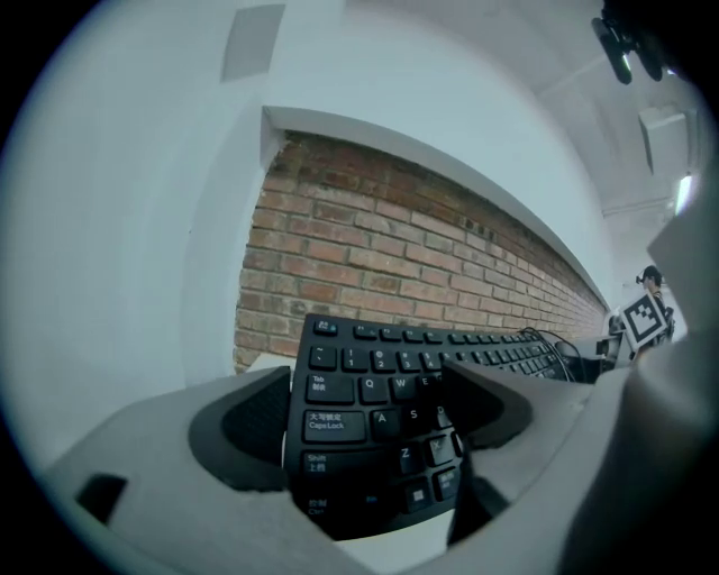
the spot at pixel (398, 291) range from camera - 51.9 cm
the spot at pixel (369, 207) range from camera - 49.3 cm
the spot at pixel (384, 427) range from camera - 7.2 cm
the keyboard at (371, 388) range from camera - 8.7 cm
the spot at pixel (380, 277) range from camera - 50.6 cm
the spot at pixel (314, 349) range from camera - 9.5 cm
